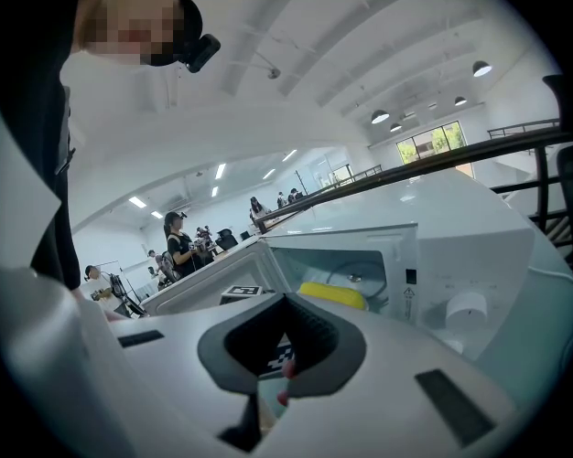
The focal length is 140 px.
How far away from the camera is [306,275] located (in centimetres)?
44.3

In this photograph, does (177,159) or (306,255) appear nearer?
(306,255)

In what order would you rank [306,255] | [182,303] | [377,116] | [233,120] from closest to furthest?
[182,303]
[306,255]
[233,120]
[377,116]

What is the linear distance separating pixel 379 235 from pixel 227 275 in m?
0.324

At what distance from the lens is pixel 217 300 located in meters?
0.302

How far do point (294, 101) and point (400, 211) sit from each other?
444.8cm

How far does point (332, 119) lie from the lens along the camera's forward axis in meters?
3.713

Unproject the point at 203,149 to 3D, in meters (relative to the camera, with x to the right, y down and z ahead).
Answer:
(-1.352, -1.295, 1.877)

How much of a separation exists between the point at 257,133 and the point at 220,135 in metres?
0.751

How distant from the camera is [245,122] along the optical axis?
2275 millimetres

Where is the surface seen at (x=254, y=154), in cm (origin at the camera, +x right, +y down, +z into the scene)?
(-60.6, -142.3, 243.6)

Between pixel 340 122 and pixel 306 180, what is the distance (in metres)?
2.449

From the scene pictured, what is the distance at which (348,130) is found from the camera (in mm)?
4146

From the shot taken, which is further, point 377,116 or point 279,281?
point 377,116

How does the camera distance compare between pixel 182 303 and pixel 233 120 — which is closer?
pixel 182 303

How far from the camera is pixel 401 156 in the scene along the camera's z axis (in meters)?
4.070

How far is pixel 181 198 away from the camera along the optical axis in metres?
3.981

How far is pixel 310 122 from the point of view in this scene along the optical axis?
3206 mm

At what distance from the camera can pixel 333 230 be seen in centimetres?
18.8

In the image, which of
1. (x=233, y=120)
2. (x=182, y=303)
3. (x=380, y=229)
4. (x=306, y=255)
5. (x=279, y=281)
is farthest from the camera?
(x=233, y=120)

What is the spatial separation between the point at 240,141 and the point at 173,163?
1213mm

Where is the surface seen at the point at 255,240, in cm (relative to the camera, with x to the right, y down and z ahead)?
(-8.0, 3.1, 35.7)

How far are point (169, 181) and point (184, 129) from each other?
91.6 centimetres
